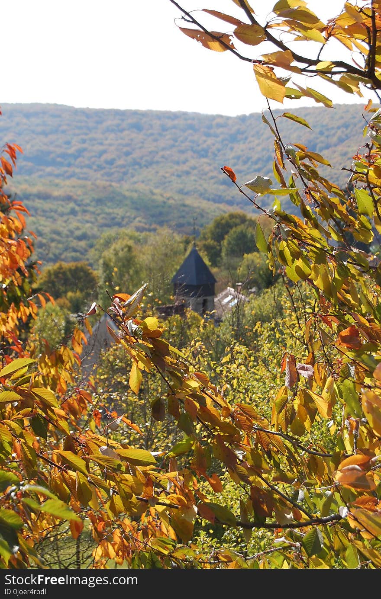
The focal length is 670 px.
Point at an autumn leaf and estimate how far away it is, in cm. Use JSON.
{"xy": [269, 83], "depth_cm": 110.7}
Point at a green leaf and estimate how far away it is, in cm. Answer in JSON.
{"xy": [59, 510], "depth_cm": 92.7}
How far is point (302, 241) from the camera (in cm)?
133.0
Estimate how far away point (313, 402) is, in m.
1.376
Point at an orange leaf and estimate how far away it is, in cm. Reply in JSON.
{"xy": [354, 478], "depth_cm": 103.2}
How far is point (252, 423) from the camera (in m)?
1.377
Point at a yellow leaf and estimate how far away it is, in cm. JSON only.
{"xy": [209, 39], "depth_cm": 114.8}
